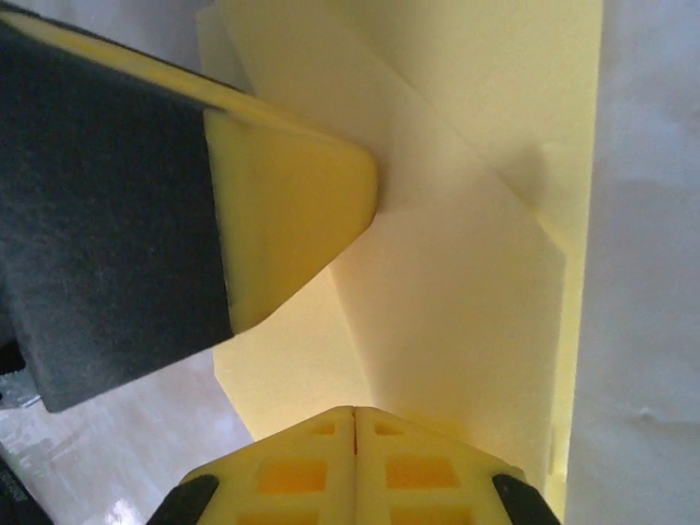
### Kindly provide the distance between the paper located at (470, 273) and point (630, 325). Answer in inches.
1.1 in.

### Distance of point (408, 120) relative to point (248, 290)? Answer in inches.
1.8 in.

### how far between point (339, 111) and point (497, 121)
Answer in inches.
1.4 in.

